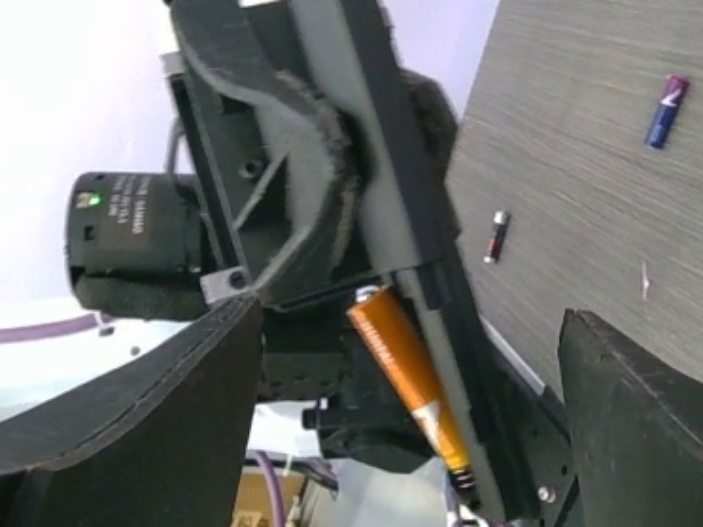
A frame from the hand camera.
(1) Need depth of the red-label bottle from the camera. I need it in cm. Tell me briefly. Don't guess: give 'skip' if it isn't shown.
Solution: skip
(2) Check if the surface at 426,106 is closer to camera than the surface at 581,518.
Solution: yes
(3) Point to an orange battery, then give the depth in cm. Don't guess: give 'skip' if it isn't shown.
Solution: 411,380, 15.6 cm
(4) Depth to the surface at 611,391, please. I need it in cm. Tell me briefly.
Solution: The camera sees the surface at 611,391 at a depth of 10.8 cm.
